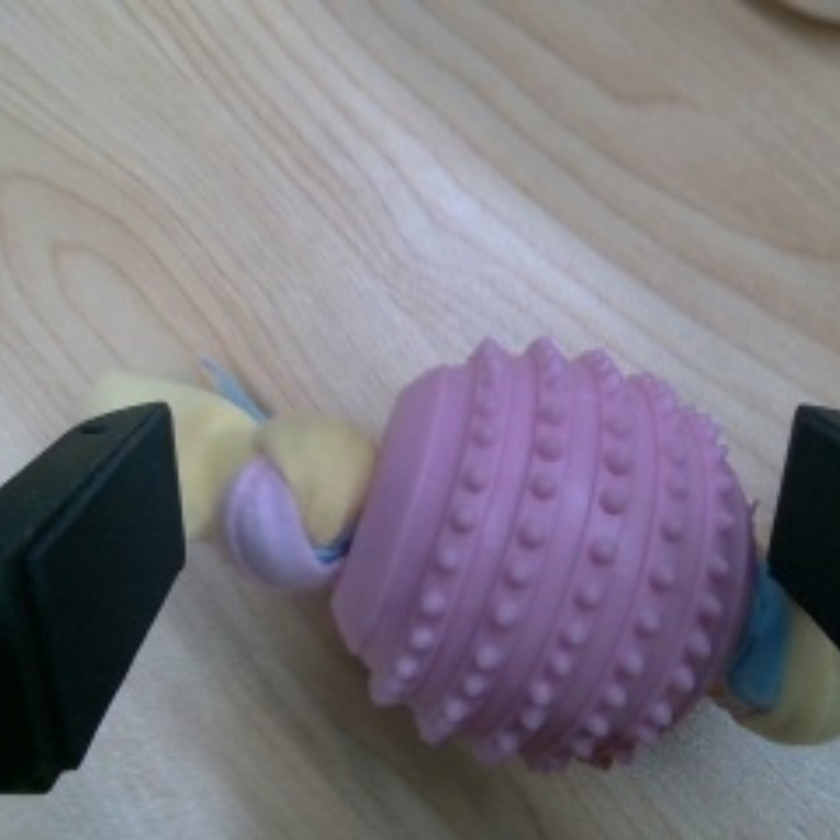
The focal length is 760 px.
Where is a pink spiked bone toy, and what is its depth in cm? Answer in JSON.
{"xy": [561, 603], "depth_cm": 8.3}
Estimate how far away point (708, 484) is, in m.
0.09
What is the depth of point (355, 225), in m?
0.16
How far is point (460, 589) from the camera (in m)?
0.08
